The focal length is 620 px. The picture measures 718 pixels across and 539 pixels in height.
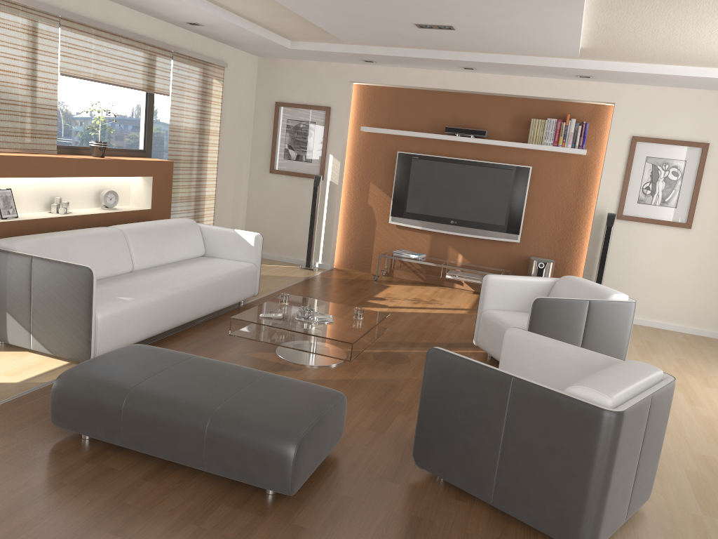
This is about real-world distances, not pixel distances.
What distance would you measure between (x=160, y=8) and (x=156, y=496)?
4236 mm

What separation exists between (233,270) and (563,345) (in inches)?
122

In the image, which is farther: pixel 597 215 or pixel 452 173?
pixel 452 173

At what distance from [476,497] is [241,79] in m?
5.98

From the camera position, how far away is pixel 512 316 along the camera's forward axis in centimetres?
490

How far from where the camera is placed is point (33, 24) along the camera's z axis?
4.53 meters

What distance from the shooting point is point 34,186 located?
4.99m

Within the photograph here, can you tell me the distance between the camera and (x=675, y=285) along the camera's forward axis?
665 cm

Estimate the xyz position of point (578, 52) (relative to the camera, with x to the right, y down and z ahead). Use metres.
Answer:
(1.81, -1.79, 5.13)

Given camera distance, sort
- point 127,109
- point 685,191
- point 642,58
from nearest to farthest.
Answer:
point 642,58
point 127,109
point 685,191

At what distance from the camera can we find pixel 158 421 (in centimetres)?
276

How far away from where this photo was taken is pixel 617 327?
4579 mm

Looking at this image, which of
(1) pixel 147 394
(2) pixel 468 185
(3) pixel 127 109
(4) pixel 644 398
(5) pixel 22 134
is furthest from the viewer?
(2) pixel 468 185

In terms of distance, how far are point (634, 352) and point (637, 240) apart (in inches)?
61.4

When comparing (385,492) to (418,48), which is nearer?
(385,492)

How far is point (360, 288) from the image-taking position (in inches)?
275

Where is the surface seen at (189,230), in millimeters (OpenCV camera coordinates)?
(-1563, -359, 5741)

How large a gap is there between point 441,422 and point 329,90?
5497mm

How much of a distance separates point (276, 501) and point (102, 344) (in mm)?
1817

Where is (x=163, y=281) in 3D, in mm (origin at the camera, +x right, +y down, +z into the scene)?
(-1486, 88, 4732)

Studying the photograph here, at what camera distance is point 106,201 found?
222 inches

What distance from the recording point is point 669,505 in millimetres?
3039
